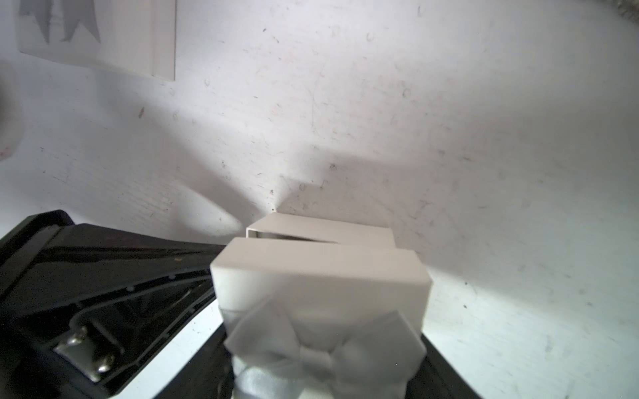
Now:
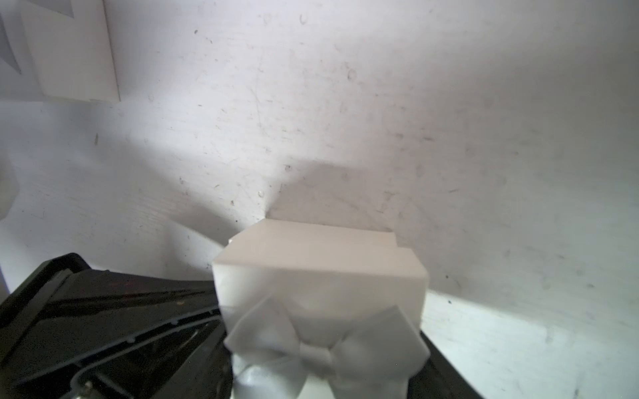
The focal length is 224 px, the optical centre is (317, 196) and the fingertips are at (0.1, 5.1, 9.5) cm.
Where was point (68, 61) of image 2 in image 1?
[139, 37]
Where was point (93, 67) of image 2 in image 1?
[158, 46]
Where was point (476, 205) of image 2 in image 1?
[500, 222]
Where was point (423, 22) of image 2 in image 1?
[476, 58]
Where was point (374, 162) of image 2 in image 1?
[415, 172]
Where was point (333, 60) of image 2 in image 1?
[392, 77]
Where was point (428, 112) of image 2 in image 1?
[470, 136]
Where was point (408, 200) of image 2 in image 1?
[441, 211]
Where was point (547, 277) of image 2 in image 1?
[553, 292]
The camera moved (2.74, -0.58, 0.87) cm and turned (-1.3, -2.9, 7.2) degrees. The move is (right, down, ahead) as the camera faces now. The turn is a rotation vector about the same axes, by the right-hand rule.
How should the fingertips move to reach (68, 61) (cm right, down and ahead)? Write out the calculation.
In image 1: (139, 37)
Lens distortion: small
With the camera's turn undone = (139, 37) rotated by (1.3, 2.9, -7.2) degrees = (136, 58)
Shift in x = 136 - 68 = 68 px
Pixels from centre = 136 - 317 = -181 px
Depth = (focal length * move right - pixels from centre * move ahead) / shift = (224 * 2.74 - (-181) * 0.87) / 68 = (613.76 - (-157.47)) / 68 = 771.23 / 68 = 11.3 cm
Right of the camera ≈ -12.6 cm
Down from the camera ≈ -6.4 cm
From the fingertips = (right, down, depth) - fingertips = (-12.6, -6.4, 11.3) - (0.1, 5.1, 9.5) = (-12.7, -11.5, 1.8) cm
Between the fingers? no
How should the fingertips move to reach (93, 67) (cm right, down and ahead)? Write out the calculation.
In image 1: (158, 46)
Lens distortion: small
With the camera's turn undone = (158, 46) rotated by (1.3, 2.9, -7.2) degrees = (155, 64)
Shift in x = 155 - 93 = 62 px
Pixels from centre = 155 - 317 = -162 px
Depth = (focal length * move right - pixels from centre * move ahead) / shift = (224 * 2.74 - (-162) * 0.87) / 62 = (613.76 - (-140.94)) / 62 = 754.7 / 62 = 12.2 cm
Right of the camera ≈ -12.3 cm
Down from the camera ≈ -6.6 cm
From the fingertips = (right, down, depth) - fingertips = (-12.3, -6.6, 12.2) - (0.1, 5.1, 9.5) = (-12.4, -11.7, 2.7) cm
Between the fingers? no
